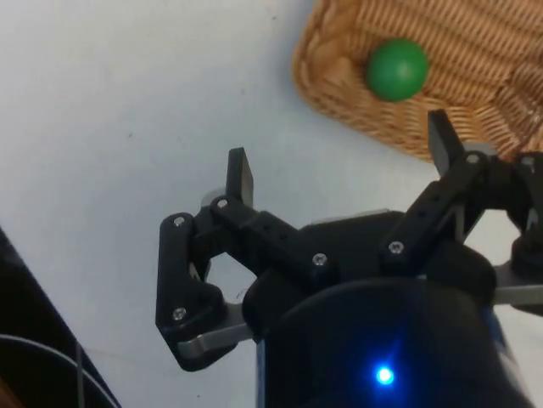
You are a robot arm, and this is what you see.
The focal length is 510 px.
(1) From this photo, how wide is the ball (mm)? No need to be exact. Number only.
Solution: 42
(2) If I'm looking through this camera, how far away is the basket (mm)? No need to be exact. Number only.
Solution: 366
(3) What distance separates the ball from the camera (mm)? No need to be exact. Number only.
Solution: 359
